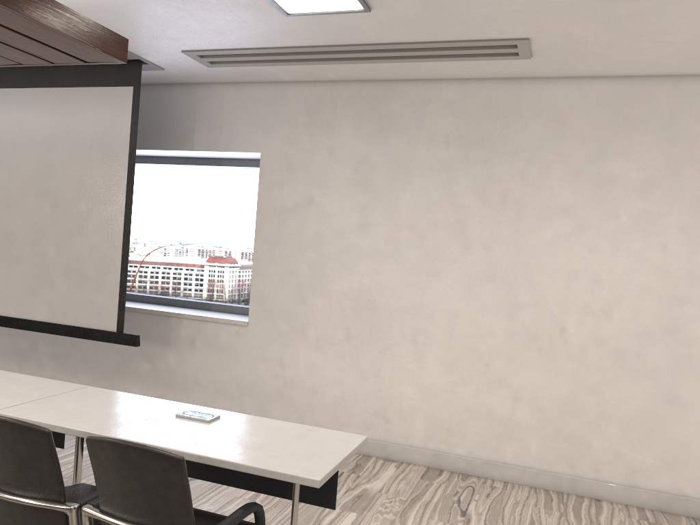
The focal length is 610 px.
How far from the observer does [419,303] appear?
15.2 ft

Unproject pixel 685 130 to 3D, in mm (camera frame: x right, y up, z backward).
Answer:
(2246, 883, -4060)

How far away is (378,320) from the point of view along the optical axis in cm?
474

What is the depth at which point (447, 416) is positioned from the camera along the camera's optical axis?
180 inches

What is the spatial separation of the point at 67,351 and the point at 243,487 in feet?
11.9

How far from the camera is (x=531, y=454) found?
4369mm

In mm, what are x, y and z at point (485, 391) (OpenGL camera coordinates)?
(1001, -949, -4472)

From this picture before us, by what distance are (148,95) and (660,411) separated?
4.82 metres

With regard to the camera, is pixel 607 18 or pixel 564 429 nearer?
pixel 607 18

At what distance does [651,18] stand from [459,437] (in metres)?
3.02

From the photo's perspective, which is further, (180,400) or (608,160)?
(180,400)

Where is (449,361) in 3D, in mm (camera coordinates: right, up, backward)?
(748, -741, -4560)

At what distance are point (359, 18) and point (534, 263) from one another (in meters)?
2.09

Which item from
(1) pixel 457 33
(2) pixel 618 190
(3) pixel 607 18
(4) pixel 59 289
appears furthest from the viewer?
(4) pixel 59 289

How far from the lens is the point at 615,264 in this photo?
4193mm

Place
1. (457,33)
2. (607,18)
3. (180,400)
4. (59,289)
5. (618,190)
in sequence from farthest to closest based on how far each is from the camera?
(180,400), (59,289), (618,190), (457,33), (607,18)

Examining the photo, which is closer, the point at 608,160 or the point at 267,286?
the point at 608,160

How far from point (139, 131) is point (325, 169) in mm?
1838

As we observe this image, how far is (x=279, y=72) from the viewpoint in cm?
473

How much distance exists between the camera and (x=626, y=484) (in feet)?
13.7

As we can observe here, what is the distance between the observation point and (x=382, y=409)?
4723mm

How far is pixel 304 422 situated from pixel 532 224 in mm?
2376

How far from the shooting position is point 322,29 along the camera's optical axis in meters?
3.73
